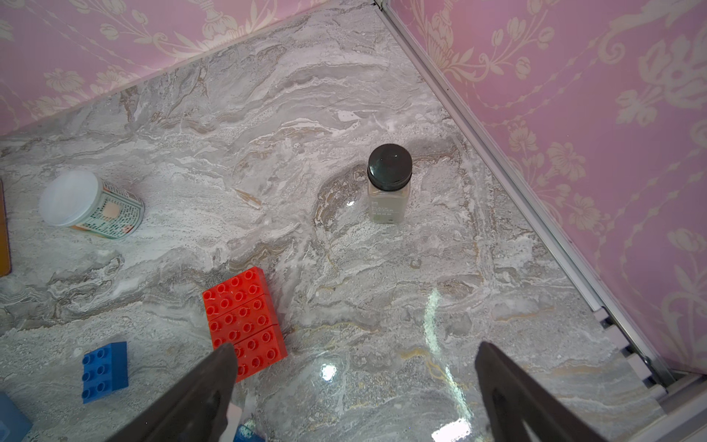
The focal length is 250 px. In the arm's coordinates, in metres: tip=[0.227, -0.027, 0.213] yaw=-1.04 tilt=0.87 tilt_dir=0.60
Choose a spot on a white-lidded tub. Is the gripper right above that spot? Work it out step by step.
White-lidded tub: pixel (88, 202)
Going straight down, the gripper lands at: (369, 339)
Offset right in the image: about -0.326 m
Offset up in the image: about 0.134 m
Image right, in the arm's axes = (cos(yaw), sin(yaw)) = (cos(-1.04), sin(-1.04)) = (0.506, -0.862)
Image up, in the arm's axes = (-sin(yaw), cos(yaw)) = (0.862, 0.506)
Move = offset right * image right + offset up * image up = -0.326 * (0.506, -0.862) + 0.134 * (0.862, 0.506) = (-0.049, 0.349) m
Goal = tip + move = (0.227, -0.027) + (-0.049, 0.349) = (0.178, 0.322) m
Distance to move = sqrt((-0.049)^2 + 0.349^2) = 0.352 m
Lined up (within 0.02 m)? 0.352 >= 0.02, so no
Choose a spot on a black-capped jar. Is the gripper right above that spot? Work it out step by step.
Black-capped jar: pixel (389, 183)
Going straight down, the gripper lands at: (369, 339)
Offset right in the image: about 0.023 m
Offset up in the image: about 0.126 m
Image right, in the arm's axes = (cos(yaw), sin(yaw)) = (cos(-1.04), sin(-1.04)) = (0.506, -0.862)
Image up, in the arm's axes = (-sin(yaw), cos(yaw)) = (0.862, 0.506)
Move = offset right * image right + offset up * image up = 0.023 * (0.506, -0.862) + 0.126 * (0.862, 0.506) = (0.120, 0.044) m
Goal = tip + move = (0.227, -0.027) + (0.120, 0.044) = (0.347, 0.017) m
Distance to move = sqrt(0.120^2 + 0.044^2) = 0.128 m
Lined up (within 0.02 m)? 0.128 >= 0.02, so no
